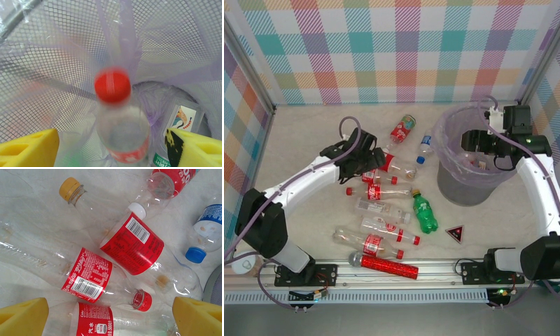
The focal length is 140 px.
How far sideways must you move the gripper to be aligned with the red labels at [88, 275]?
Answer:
left by 24 mm
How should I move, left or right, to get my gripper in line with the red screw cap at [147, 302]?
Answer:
right
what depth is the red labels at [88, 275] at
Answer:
158 mm
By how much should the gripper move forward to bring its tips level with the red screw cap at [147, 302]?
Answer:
79 mm
